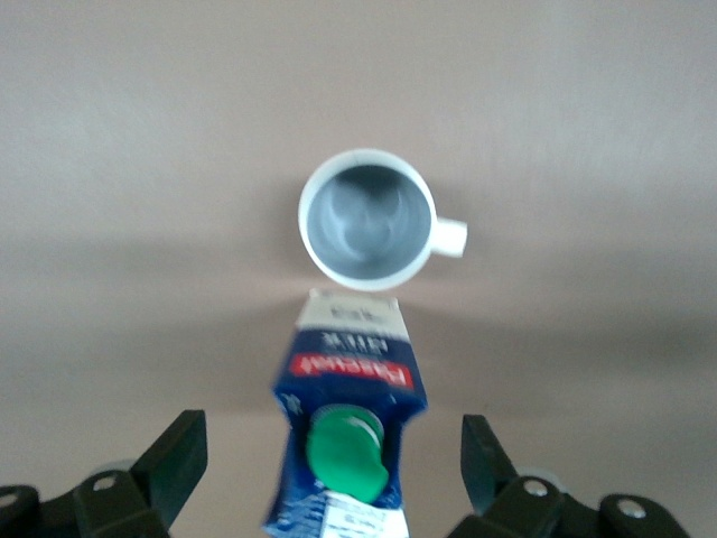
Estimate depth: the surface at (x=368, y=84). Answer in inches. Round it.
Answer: 13 in
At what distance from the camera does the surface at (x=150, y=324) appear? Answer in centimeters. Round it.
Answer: 37 cm
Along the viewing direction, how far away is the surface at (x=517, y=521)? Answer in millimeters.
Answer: 89 mm
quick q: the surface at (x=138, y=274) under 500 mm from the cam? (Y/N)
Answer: Y
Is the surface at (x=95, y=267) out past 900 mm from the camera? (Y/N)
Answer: N
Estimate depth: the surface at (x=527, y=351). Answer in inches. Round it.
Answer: 15 in
